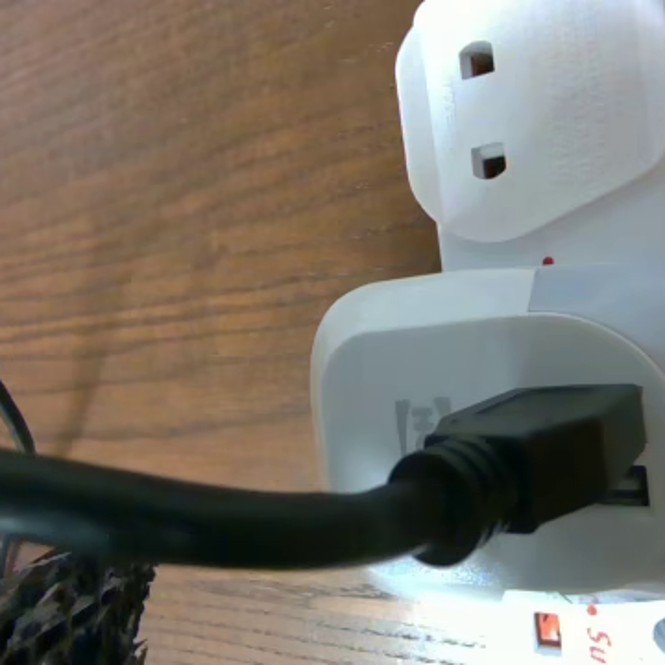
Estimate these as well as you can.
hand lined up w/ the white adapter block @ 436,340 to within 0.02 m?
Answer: no
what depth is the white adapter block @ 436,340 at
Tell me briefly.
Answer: 0.081 m from the camera.
